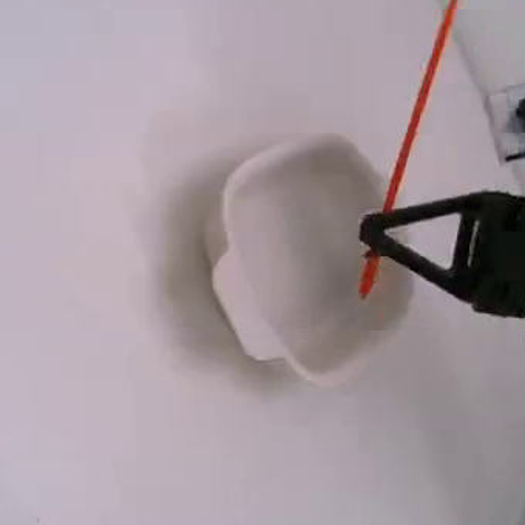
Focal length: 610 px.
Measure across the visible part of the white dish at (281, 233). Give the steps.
Physical span ≈ 15.1 cm
Edges: (270, 147), (343, 377)
Span in the image = sqrt((343 - 270)^2 + (377 - 147)^2) = 241 px
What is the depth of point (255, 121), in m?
0.446
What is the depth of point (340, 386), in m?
0.434
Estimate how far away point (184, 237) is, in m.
0.359
